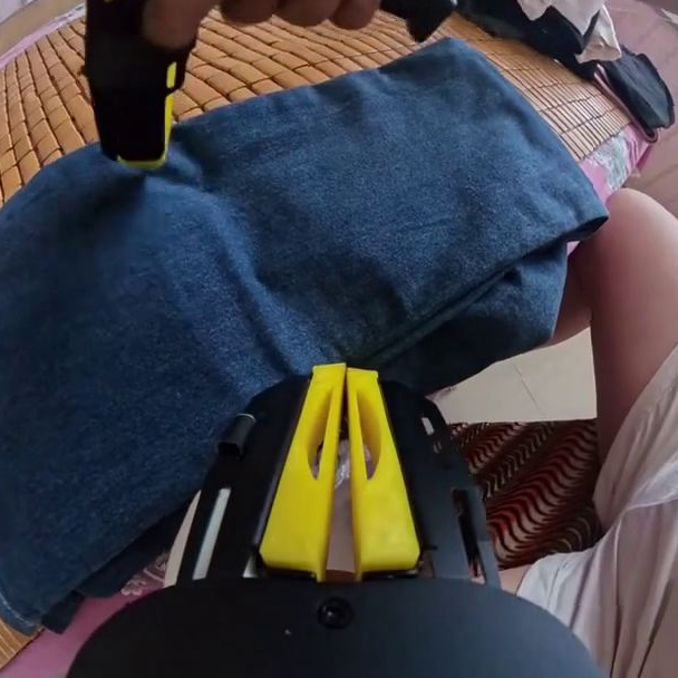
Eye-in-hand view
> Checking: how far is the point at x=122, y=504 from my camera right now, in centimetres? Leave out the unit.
11.9
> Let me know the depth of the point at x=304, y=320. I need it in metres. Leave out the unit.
0.175
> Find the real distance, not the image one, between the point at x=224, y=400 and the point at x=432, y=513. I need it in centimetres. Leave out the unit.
11.0
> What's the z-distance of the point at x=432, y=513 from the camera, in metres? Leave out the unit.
0.065
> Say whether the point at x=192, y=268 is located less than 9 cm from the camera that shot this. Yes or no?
No.
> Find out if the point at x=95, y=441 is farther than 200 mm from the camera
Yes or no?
No.
